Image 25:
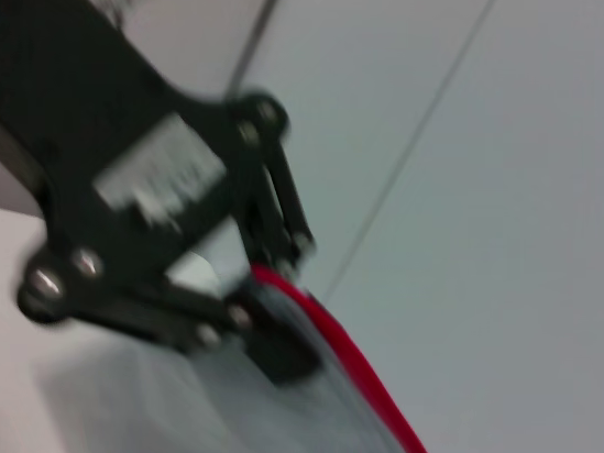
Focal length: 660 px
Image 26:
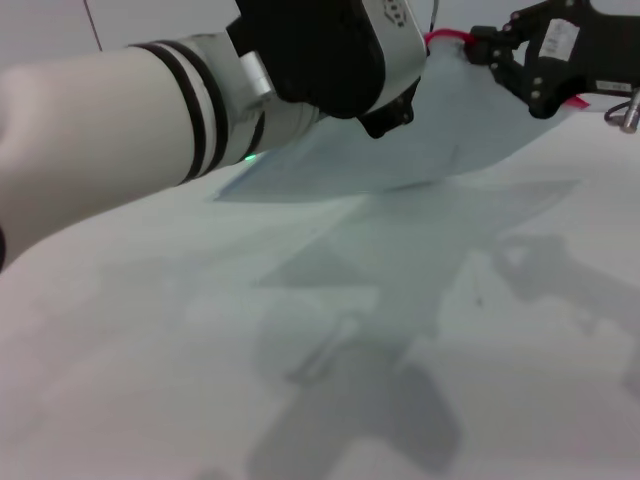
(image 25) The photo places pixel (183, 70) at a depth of 83.0 centimetres.
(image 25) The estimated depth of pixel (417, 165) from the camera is 57.1 centimetres.
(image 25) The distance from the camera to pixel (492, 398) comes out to 44.8 centimetres.
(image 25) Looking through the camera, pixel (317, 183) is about 68.3 centimetres away.
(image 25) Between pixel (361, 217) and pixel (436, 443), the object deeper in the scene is pixel (361, 217).
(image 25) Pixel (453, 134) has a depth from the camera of 54.4 centimetres.
